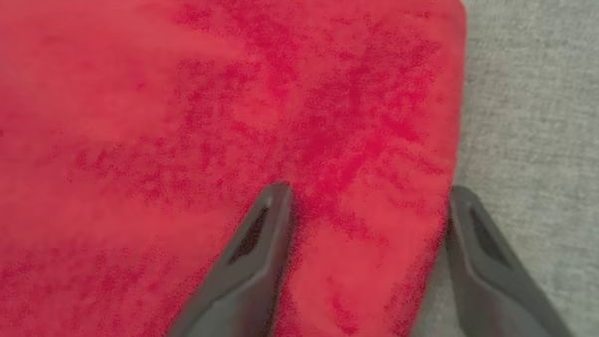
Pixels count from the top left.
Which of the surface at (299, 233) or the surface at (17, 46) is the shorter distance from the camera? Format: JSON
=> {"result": "surface at (299, 233)"}
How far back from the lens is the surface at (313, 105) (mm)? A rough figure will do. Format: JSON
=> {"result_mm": 112}
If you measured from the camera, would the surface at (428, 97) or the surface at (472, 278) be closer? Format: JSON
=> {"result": "surface at (472, 278)"}
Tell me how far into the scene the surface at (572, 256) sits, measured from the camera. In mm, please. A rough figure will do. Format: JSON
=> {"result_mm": 88}
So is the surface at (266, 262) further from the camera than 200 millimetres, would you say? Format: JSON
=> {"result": false}
